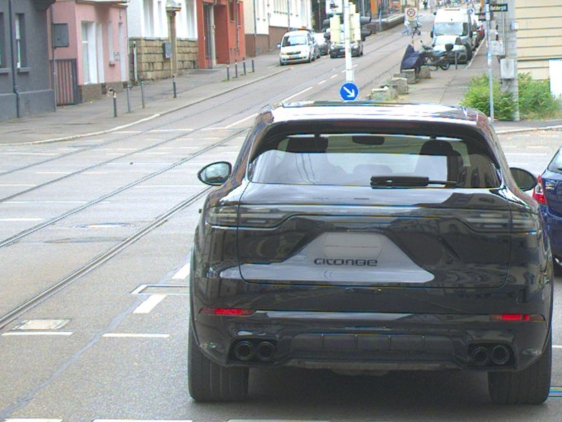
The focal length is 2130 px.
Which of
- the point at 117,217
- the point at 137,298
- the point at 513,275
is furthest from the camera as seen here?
the point at 117,217

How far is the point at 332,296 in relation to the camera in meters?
10.5

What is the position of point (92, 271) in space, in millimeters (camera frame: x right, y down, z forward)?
(-1801, 574, 20460)

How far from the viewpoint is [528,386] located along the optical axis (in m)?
10.8

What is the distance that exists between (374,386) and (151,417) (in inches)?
48.0

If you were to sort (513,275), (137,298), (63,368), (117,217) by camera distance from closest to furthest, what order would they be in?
(513,275), (63,368), (137,298), (117,217)

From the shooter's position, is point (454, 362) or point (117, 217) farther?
point (117, 217)

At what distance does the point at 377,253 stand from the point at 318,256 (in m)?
0.35

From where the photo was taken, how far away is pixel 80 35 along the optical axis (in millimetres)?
75508

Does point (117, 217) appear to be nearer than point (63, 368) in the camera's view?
No

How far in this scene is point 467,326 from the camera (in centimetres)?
1058

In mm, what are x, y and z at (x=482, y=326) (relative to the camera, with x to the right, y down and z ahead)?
(1002, 571, 10560)

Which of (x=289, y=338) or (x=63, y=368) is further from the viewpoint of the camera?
(x=63, y=368)

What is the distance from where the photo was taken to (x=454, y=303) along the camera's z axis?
1055 centimetres

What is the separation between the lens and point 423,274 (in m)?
10.5

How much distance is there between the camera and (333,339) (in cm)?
1060

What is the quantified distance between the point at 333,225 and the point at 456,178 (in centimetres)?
67

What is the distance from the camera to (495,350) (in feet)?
34.7

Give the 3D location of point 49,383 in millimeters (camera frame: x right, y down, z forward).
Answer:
(-1362, 1009, 12677)

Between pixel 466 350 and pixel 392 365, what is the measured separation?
383 millimetres

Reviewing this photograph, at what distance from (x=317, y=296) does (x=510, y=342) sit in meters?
0.98

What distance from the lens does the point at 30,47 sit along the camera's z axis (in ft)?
231

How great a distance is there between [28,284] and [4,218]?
909cm
